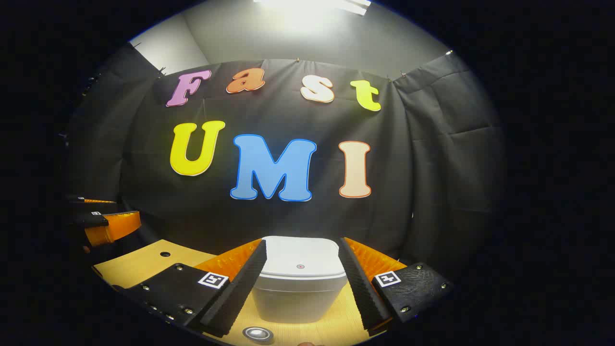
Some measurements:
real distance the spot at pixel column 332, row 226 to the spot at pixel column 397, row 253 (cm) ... 53.8
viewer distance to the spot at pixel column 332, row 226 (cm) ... 66.2
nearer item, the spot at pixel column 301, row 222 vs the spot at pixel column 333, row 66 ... spot at pixel column 301, row 222
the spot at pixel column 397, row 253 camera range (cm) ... 72.9
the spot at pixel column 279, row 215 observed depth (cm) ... 63.4
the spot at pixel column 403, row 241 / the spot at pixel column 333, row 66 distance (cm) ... 145.1
